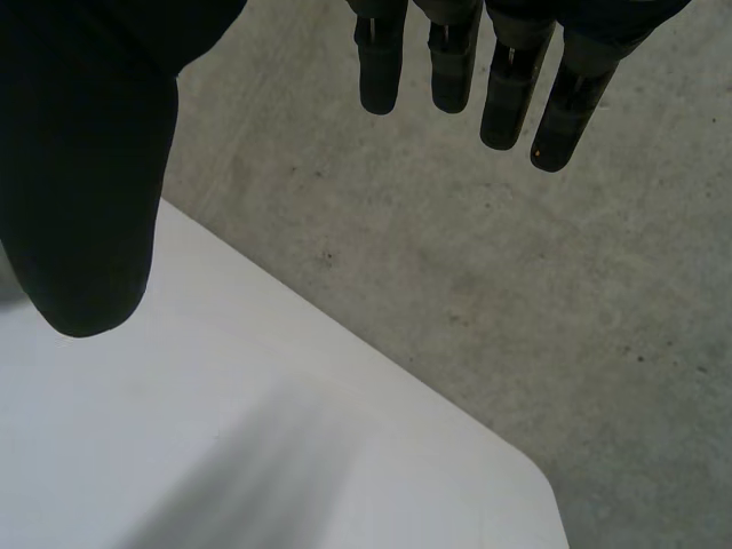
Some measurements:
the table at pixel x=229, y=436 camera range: 36 centimetres
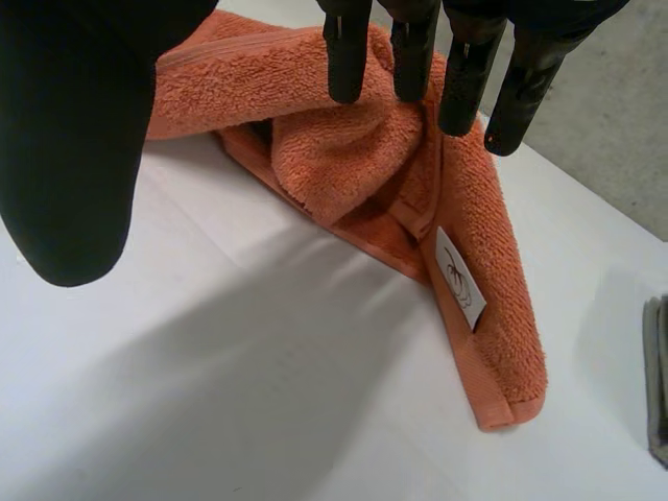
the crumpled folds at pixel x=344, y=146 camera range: 23 centimetres
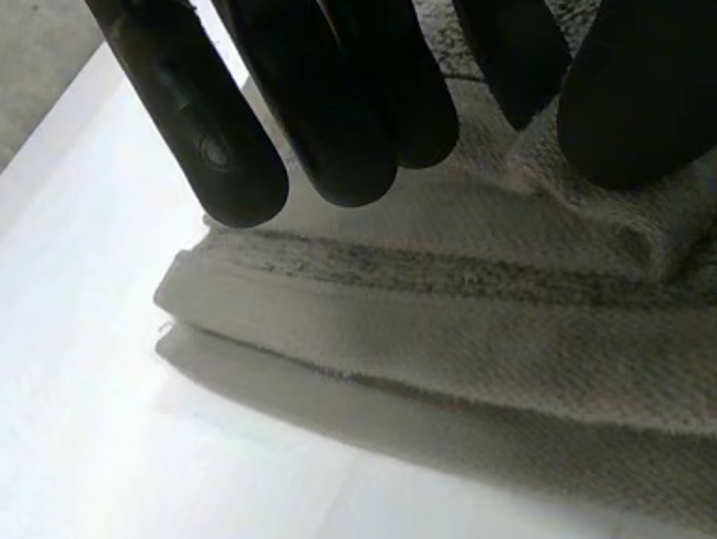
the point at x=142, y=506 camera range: 19 centimetres
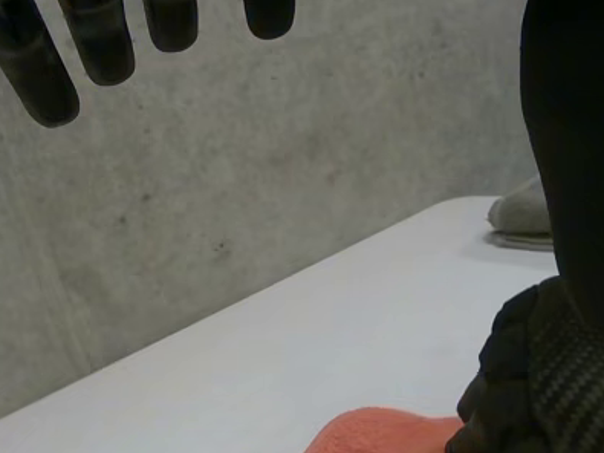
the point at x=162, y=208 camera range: 72 centimetres
